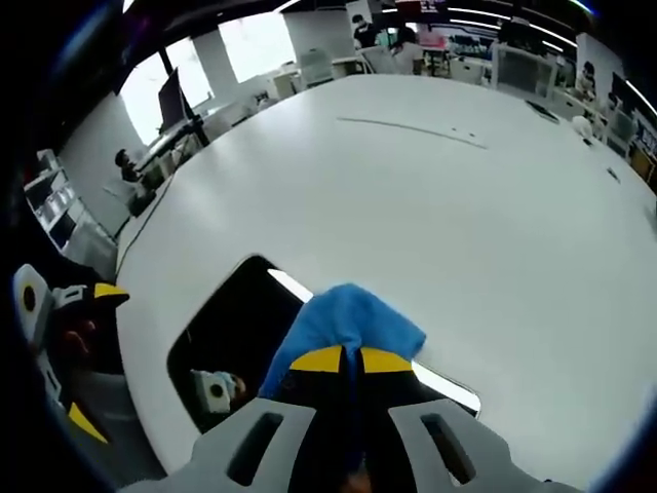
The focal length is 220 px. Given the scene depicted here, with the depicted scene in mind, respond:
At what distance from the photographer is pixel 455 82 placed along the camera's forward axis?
1.775ft

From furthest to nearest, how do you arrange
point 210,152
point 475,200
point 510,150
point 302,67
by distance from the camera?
point 302,67 → point 210,152 → point 510,150 → point 475,200

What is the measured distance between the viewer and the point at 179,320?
0.579 feet

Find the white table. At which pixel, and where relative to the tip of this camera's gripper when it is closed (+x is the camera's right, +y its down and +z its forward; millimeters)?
(431, 205), offset (76, -100, 68)

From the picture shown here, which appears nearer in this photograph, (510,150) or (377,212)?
(377,212)

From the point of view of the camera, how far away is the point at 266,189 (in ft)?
0.90

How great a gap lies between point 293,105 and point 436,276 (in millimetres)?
695

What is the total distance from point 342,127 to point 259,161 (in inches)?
6.39

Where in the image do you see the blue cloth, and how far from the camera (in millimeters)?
(344, 316), 124 millimeters

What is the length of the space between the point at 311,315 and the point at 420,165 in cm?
21.3

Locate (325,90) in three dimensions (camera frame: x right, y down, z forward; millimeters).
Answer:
(-60, -589, 633)

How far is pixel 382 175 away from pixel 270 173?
0.558 ft

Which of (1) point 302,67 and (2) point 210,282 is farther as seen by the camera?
(1) point 302,67

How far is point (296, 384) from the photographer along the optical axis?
0.07 metres

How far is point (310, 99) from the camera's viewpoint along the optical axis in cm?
58.4

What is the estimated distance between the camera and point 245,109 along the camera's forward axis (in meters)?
3.60

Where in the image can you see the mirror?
[228,324]

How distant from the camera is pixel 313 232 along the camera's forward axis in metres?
0.21

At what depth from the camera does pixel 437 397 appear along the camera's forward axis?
0.327 ft

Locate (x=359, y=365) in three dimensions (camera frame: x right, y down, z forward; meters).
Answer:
(0.008, 0.054, 0.093)
